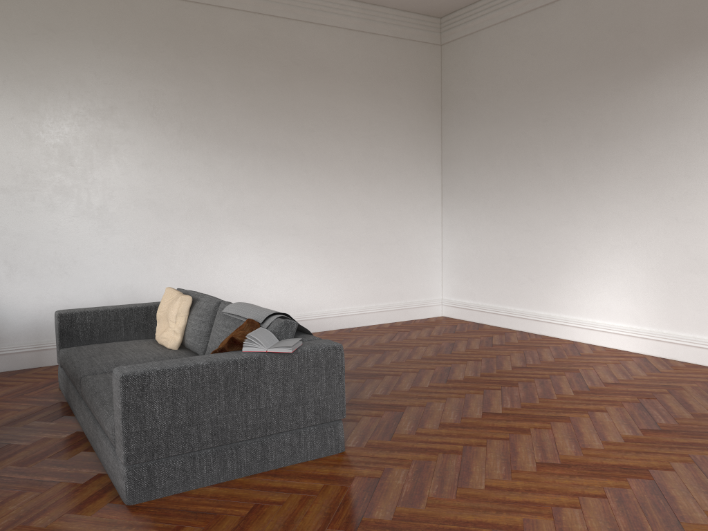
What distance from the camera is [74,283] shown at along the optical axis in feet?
19.7

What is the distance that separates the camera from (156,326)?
5083 millimetres

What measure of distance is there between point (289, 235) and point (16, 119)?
297 centimetres

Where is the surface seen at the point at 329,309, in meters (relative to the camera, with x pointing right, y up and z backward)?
(-0.30, -0.38, -7.57)

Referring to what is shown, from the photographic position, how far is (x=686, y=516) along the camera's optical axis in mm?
2749

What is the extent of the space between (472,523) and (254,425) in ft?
4.04

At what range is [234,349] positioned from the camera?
3.35m

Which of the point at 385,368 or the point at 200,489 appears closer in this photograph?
the point at 200,489

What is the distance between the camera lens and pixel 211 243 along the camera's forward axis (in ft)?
22.0

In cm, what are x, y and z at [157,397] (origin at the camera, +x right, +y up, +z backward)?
(-96, -58, -299)

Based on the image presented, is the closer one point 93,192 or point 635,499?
point 635,499

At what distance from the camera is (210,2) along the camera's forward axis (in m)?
6.50

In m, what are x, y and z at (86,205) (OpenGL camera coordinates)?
(-2.63, 0.73, -6.02)

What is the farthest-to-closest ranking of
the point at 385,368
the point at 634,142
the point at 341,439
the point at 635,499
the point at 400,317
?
the point at 400,317 > the point at 634,142 > the point at 385,368 > the point at 341,439 > the point at 635,499

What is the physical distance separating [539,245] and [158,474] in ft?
17.1

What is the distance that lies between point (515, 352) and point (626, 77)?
2.89 m

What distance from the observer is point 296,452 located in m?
3.42

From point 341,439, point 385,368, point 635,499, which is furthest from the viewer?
point 385,368

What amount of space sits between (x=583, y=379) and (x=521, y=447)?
1757mm

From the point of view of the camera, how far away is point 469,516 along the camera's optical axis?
278cm

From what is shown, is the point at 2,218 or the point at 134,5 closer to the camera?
the point at 2,218

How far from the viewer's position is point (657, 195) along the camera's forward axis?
5.76 metres

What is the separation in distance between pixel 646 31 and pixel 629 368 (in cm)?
314
